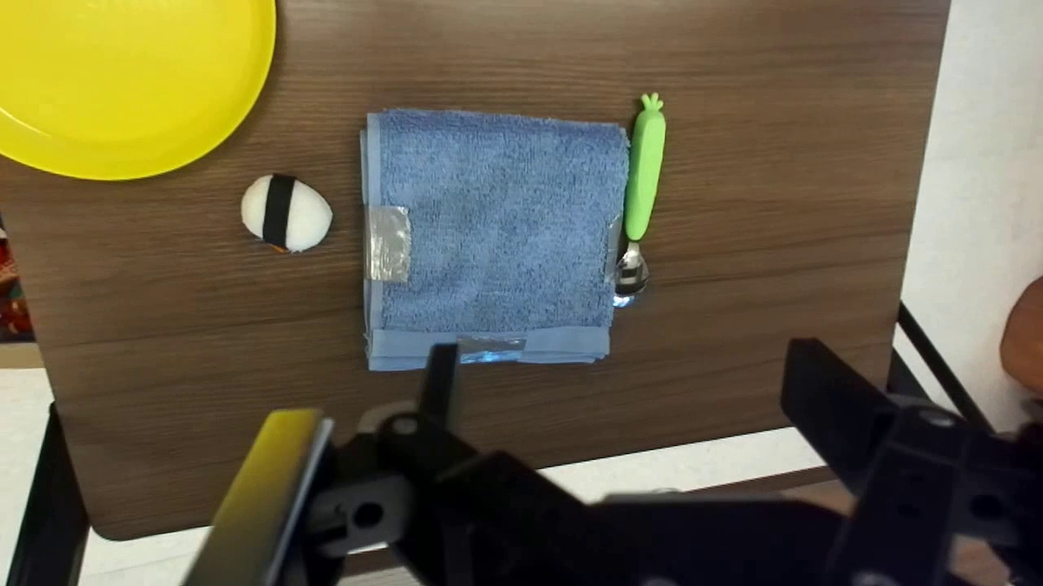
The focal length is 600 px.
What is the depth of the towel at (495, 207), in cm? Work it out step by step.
True size ≈ 16.2 cm
Endpoints: (495, 115), (495, 360)
Size in the image = 360 − 115 = 245 px
Distance = focal length × true size / size in the image = 600 × 16.2 / 245 = 39.7 cm
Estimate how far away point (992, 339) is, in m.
1.560
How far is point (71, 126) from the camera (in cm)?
33.7
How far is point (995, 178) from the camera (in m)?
1.408
